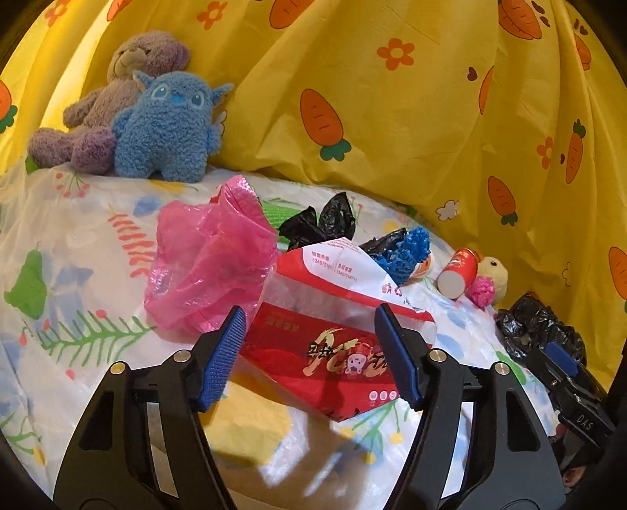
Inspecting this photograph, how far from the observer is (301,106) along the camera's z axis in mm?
413

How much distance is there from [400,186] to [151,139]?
0.484 m

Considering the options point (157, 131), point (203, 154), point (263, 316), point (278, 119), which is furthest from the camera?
point (278, 119)

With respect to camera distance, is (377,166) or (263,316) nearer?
(263,316)

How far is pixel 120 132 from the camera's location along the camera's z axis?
250 mm

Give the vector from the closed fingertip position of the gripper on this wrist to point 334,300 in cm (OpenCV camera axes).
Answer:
(1.2, -0.9, -1.0)

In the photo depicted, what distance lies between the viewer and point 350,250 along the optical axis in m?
0.137

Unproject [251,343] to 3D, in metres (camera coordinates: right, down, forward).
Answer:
(-0.028, 0.045, 0.107)

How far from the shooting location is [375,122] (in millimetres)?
423

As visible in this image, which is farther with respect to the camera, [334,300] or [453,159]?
[453,159]

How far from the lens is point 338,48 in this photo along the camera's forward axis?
350 mm

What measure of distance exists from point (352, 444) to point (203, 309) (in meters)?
0.134

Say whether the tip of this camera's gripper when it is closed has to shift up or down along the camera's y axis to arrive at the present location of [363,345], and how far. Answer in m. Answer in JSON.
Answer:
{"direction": "down", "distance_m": 0.025}

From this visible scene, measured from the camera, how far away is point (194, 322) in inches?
5.17

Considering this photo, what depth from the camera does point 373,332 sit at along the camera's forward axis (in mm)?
141

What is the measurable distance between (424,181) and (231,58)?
466mm

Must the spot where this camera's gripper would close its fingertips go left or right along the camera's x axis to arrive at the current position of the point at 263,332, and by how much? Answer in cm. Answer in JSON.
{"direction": "left", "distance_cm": 2.2}

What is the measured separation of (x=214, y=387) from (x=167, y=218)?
125 millimetres

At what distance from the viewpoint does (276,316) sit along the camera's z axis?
106 mm

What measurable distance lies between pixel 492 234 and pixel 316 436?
755 mm

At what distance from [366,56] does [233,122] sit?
12.01 inches

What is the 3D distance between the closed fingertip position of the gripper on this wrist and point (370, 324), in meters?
0.039

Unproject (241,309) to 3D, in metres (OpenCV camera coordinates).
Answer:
(-0.031, 0.027, 0.102)

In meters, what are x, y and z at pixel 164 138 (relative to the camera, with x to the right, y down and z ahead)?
(-0.221, -0.169, 0.284)

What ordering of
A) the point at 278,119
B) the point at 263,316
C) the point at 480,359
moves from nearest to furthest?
1. the point at 263,316
2. the point at 480,359
3. the point at 278,119

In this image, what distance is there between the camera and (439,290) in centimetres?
36.0
